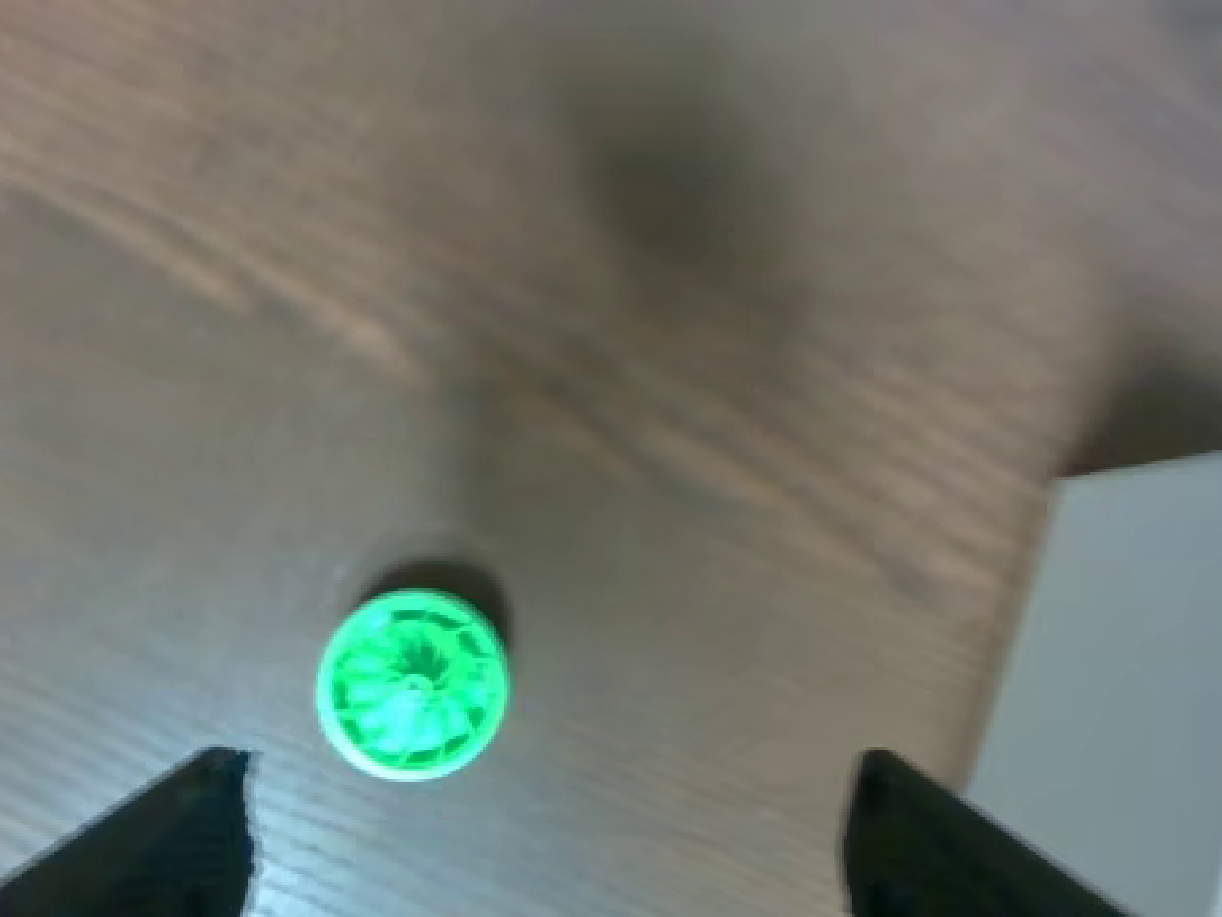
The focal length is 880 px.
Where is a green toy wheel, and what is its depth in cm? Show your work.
Position in the image: (411, 689)
Endpoints: (316, 685), (508, 685)
Span in pixels = 508 − 316 = 192 px
Actual span ≈ 5.2 cm
Distance from the camera = focal length × actual span / span in pixels = 880 × 5.2 / 192 = 23.8 cm
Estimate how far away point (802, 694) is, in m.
0.280
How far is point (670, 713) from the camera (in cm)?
27.3
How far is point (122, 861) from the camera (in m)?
0.073
